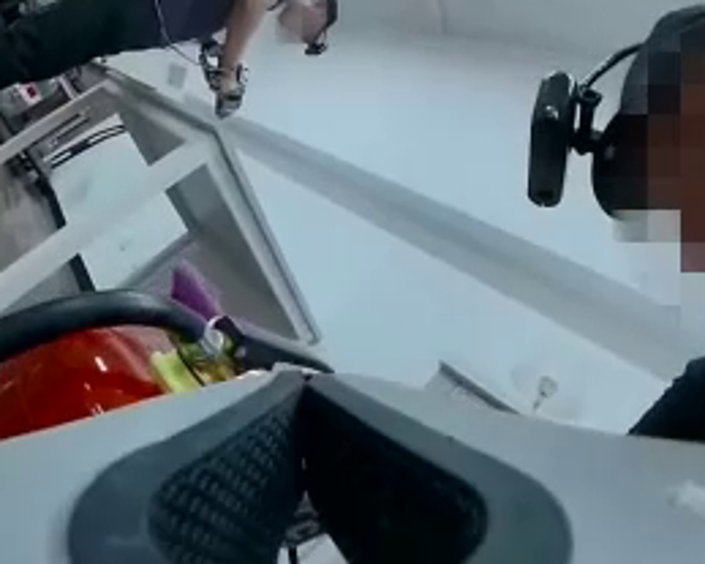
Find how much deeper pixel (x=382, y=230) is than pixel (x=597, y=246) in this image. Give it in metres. About 0.44 m
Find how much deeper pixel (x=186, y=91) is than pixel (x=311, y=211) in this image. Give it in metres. About 0.90 m
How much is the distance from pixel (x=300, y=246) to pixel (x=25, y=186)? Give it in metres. About 1.94 m
